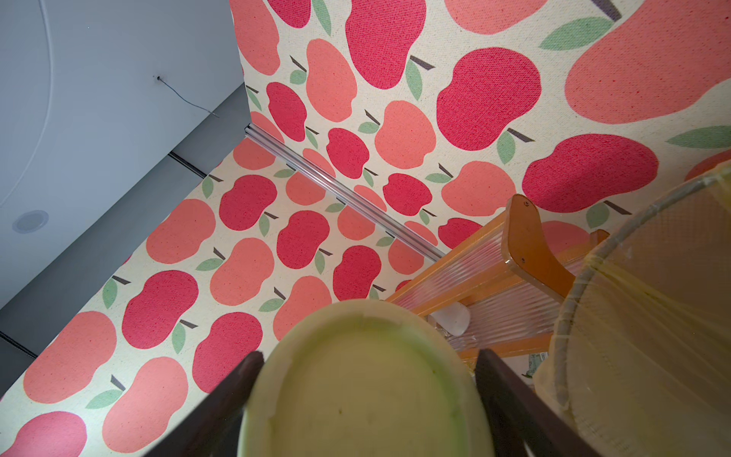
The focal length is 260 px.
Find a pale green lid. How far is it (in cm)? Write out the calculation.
Position in the image: (364, 386)
Edge pixels: (257, 378), (471, 378)
Size in the image = 471 - 257 = 214 px
Physical size: about 7.1 cm
Distance from the camera = focal length * physical size / size in the image = 260 * 7.1 / 214 = 8.6 cm
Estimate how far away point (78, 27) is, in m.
1.200
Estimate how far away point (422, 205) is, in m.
0.728
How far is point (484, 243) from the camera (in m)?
0.360
